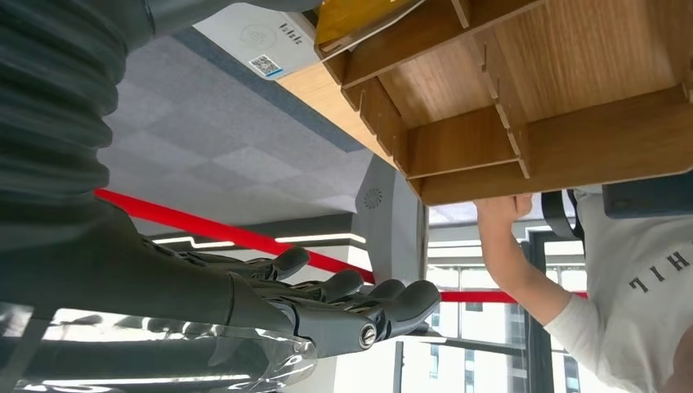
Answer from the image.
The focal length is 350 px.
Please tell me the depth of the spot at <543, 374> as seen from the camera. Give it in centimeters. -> roughly 282.3 cm
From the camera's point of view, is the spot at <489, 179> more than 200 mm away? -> yes
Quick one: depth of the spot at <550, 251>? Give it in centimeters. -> roughly 328.6 cm
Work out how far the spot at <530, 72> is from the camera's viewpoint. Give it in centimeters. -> roughly 25.2 cm
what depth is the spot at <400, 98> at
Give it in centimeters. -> roughly 30.8 cm
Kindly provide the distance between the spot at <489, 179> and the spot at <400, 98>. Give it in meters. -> roughly 0.103 m
